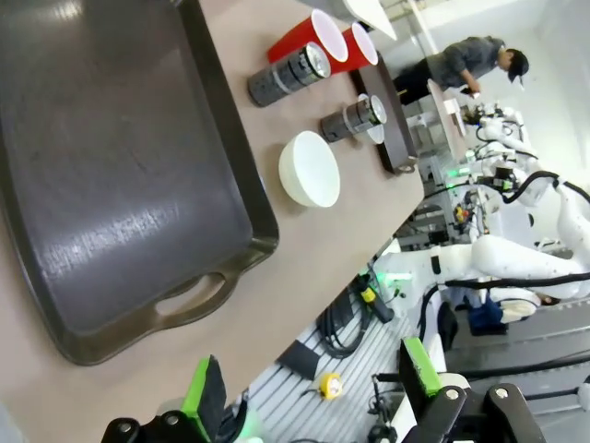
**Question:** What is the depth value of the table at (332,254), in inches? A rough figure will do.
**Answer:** approximately 22 inches

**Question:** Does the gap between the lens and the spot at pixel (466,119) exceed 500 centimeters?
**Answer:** no

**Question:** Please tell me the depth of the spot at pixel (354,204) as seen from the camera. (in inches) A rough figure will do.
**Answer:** approximately 26 inches

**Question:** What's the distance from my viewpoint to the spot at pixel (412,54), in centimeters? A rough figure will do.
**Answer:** approximately 354 centimeters

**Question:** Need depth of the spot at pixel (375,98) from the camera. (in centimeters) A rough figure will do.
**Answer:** approximately 55 centimeters

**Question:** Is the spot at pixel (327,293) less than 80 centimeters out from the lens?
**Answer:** yes

